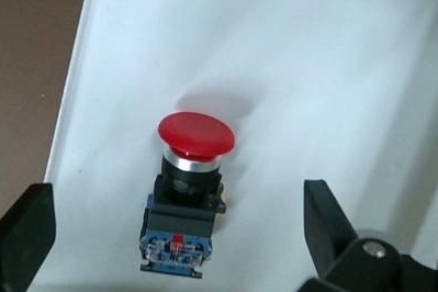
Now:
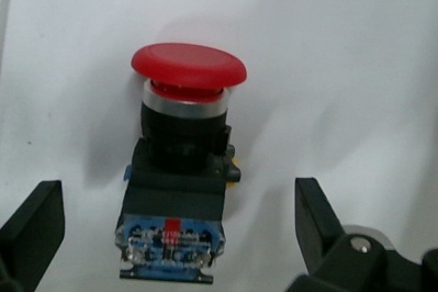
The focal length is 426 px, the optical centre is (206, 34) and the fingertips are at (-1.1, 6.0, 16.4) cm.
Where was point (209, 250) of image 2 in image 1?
[200, 256]
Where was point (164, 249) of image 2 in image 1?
[171, 254]
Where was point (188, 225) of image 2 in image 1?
[188, 239]
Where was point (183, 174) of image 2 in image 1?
[187, 206]
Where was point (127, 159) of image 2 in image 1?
[149, 189]
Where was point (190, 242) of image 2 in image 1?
[188, 250]
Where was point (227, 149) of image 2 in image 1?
[218, 189]
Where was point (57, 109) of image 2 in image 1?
[101, 150]
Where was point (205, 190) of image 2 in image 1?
[202, 218]
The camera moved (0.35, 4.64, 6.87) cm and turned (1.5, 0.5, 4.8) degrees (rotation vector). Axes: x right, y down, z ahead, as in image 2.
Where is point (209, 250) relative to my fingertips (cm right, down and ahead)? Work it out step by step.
In image 1: (200, 256)
Lens distortion: small, but the point shifts too little to triangulate reliably
Depth by eye: about 15.1 cm
Right of the camera = (x - centre x) * depth / focal length = (209 - 206) * 15.1 / 426 = 0.1 cm
Down from the camera = (y - centre y) * depth / focal length = (250 - 34) * 15.1 / 426 = 7.7 cm
From the fingertips = (right, down, depth) - fingertips = (0.1, 7.7, 15.1) - (-1.1, 6.0, 16.4) = (1.2, 1.7, -1.3) cm
Is that point where the fingertips would close? maybe
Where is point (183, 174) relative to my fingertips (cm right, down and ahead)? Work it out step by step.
In image 1: (187, 206)
Lens distortion: small
With the camera's turn undone = (187, 206) rotated by (-1.5, -0.5, -4.8) degrees = (198, 220)
Parallax in y = 220 - 174 = 46 px
Pixels from centre = 220 - 34 = 186 px
Depth = (focal length * move down - pixels from centre * move ahead) / parallax = (426 * 4.64 - 186 * 6.87) / 46 = (1976.64 - 1277.82) / 46 = 698.82 / 46 = 15.2 cm
Right of the camera = (x - centre x) * depth / focal length = (183 - 206) * 15.2 / 426 = -0.8 cm
Down from the camera = (y - centre y) * depth / focal length = (174 - 34) * 15.2 / 426 = 5.0 cm
From the fingertips = (right, down, depth) - fingertips = (-0.8, 5.0, 15.2) - (-1.1, 6.0, 16.4) = (0.3, -1.0, -1.2) cm
Is that point where the fingertips would close? maybe
